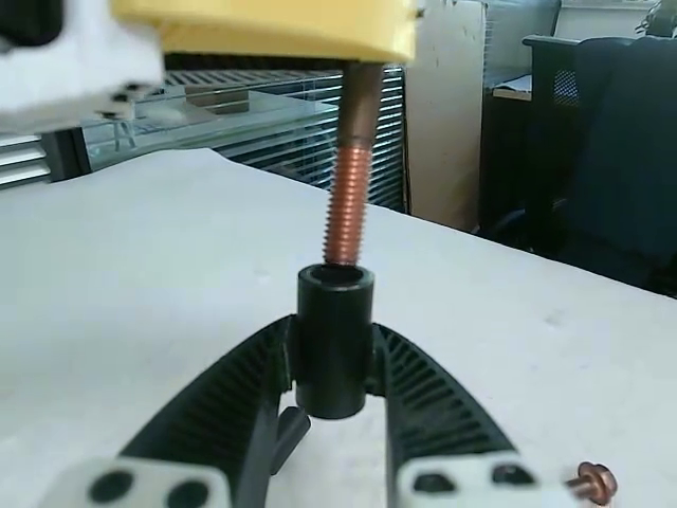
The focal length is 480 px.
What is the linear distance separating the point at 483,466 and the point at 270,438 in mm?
47

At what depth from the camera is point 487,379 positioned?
304 mm

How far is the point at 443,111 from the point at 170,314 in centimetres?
97.2

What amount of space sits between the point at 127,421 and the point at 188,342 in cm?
7.2

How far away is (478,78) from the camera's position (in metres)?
1.242

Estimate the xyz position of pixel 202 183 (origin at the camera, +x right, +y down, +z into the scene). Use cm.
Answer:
(-18.8, -9.1, 61.5)

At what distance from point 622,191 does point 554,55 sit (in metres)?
0.200

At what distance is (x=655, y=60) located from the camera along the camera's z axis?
40.8 cm

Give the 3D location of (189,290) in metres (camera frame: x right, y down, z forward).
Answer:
(-0.130, 0.030, 0.392)

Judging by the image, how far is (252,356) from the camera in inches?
4.49

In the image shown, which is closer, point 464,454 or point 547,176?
point 464,454

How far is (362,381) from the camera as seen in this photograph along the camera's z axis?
0.131 metres

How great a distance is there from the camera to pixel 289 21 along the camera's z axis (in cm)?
7.7

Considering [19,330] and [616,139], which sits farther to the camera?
[616,139]

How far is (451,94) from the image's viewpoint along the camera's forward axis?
1.173m

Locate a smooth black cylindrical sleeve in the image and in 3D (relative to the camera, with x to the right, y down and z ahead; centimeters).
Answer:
(332, 340), at (-0.4, 2.2, 12.4)

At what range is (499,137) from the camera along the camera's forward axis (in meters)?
1.397

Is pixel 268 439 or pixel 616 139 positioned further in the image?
pixel 616 139
